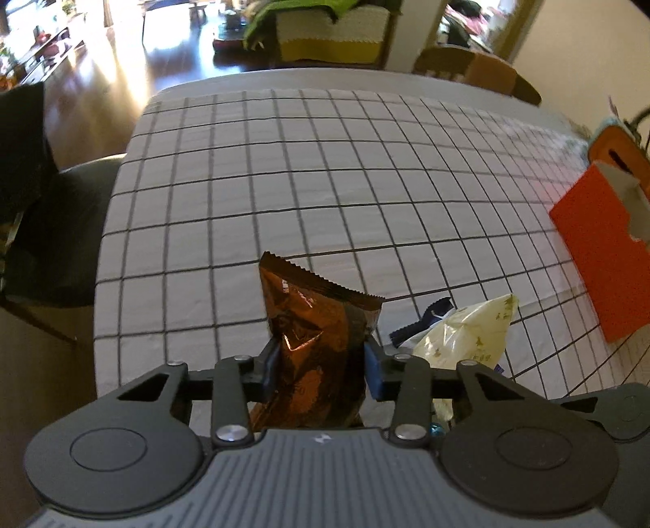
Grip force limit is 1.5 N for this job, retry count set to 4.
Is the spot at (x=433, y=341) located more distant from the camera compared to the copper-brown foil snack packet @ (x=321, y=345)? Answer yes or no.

Yes

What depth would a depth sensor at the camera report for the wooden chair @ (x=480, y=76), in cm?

Approximately 61.6cm

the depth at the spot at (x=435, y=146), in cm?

Approximately 34.6cm

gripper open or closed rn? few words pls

partly open, around an object

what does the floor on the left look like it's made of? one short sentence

It looks like dark, shiny wood.

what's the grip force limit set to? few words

1.5 N

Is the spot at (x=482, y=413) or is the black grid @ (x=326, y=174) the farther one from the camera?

The black grid @ (x=326, y=174)

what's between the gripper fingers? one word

packet

